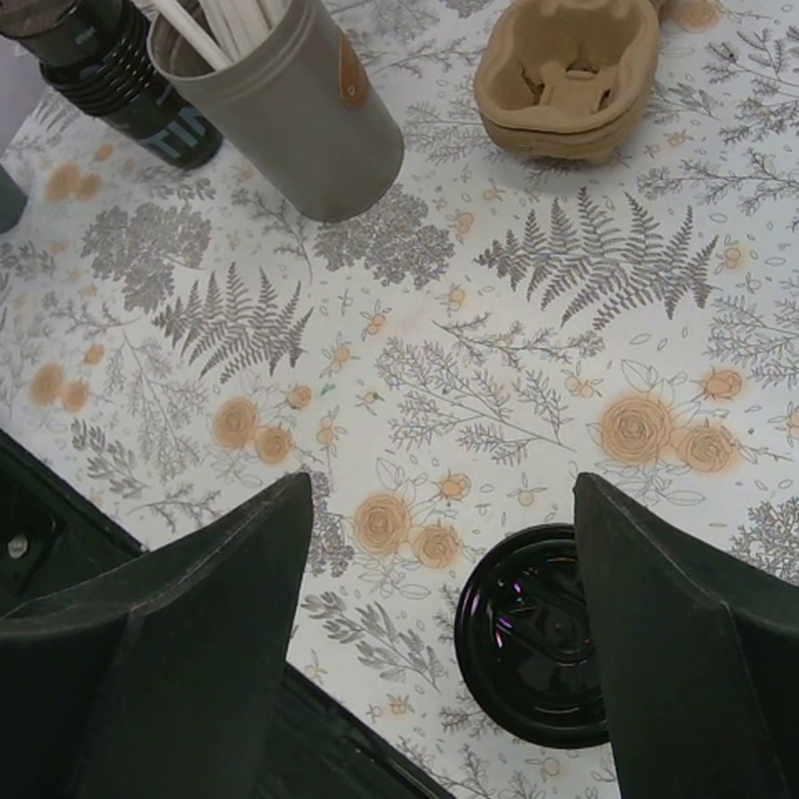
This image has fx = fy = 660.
1. Tell me the distance between the camera and the cup at pixel (297, 104). [m] Reply in plain English.
The depth of the cup at pixel (297, 104) is 0.406 m.
2. In this image, how far are the gripper's fingertips from the lid at pixel (521, 628), in m? Reply in plain English.
The lid at pixel (521, 628) is located 0.157 m from the end effector's fingertips.
3. what sideways move puts the gripper in line with the cup at pixel (297, 104), in m? Reply in plain English.
The arm's lateral step to align the jaws with the cup at pixel (297, 104) is 0.094 m to the left.
